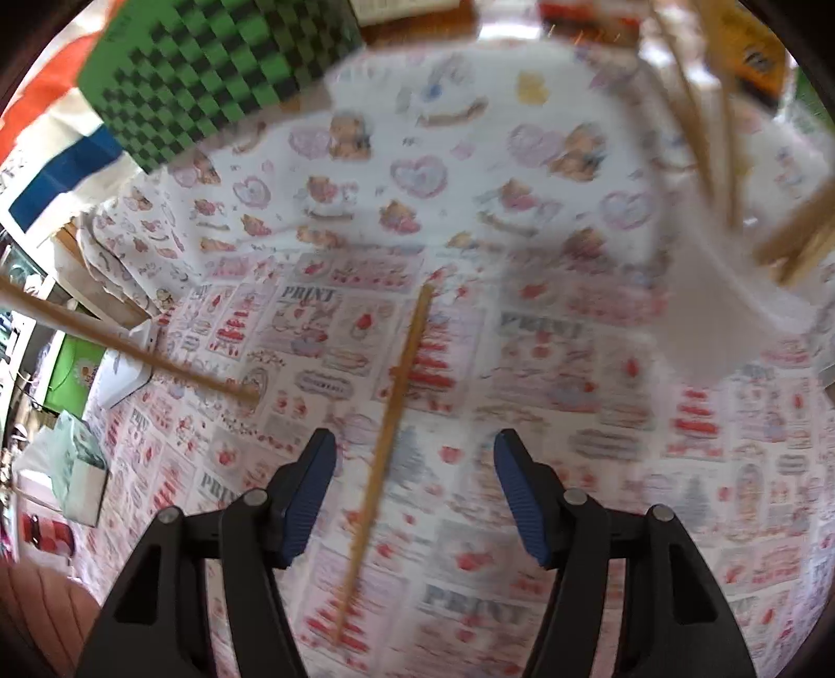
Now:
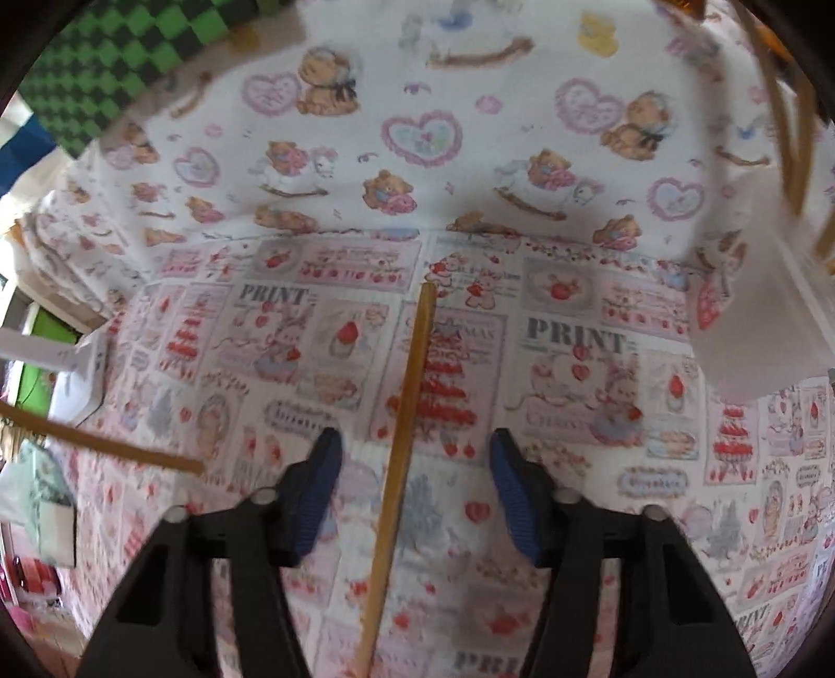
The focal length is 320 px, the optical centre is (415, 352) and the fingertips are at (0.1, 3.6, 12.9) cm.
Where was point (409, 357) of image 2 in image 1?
[408, 339]
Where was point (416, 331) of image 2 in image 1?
[414, 320]
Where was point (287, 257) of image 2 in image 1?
[321, 266]
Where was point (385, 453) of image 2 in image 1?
[383, 408]
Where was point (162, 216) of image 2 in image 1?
[218, 228]
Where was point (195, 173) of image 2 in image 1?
[251, 196]
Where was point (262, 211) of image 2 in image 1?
[302, 229]
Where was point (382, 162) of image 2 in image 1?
[392, 194]
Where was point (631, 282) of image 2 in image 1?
[594, 283]
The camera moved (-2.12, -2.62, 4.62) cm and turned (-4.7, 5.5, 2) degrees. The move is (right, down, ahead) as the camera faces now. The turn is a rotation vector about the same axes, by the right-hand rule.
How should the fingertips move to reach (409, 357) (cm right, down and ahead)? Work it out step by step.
Same point in image 1: (408, 339)
Lens distortion: small
With the camera's turn undone = (408, 339) rotated by (4.7, -5.5, -2) degrees = (376, 313)
Shift in y = 313 - 357 = -44 px
Pixels from centre = 313 - 352 = -39 px
Depth = (focal length * move down - pixels from centre * move ahead) / shift = (320 * (-2.62) - (-39) * 4.62) / (-44) = (-838.4 - (-180.18)) / (-44) = -658.22 / (-44) = 15.0 cm
Right of the camera = (x - centre x) * depth / focal length = (409 - 415) * 15.0 / 320 = -0.3 cm
Down from the camera = (y - centre y) * depth / focal length = (357 - 352) * 15.0 / 320 = 0.2 cm
From the fingertips = (right, down, depth) - fingertips = (-0.3, 0.2, 15.0) - (0.1, 3.6, 12.9) = (-0.4, -3.4, 2.1) cm
Between the fingers? no
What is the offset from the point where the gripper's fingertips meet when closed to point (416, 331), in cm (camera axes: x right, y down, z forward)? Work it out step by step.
Same point in image 1: (414, 320)
Lens distortion: small
With the camera's turn undone = (414, 320) rotated by (4.7, -5.5, -2) degrees = (381, 294)
Shift in y = 294 - 331 = -37 px
Pixels from centre = 294 - 352 = -58 px
Depth = (focal length * move down - pixels from centre * move ahead) / shift = (320 * (-2.62) - (-58) * 4.62) / (-37) = (-838.4 - (-267.96)) / (-37) = -570.44 / (-37) = 15.4 cm
Right of the camera = (x - centre x) * depth / focal length = (416 - 415) * 15.4 / 320 = 0.0 cm
Down from the camera = (y - centre y) * depth / focal length = (331 - 352) * 15.4 / 320 = -1.0 cm
From the fingertips = (right, down, depth) - fingertips = (0.0, -1.0, 15.4) - (0.1, 3.6, 12.9) = (-0.1, -4.6, 2.5) cm
Between the fingers? no
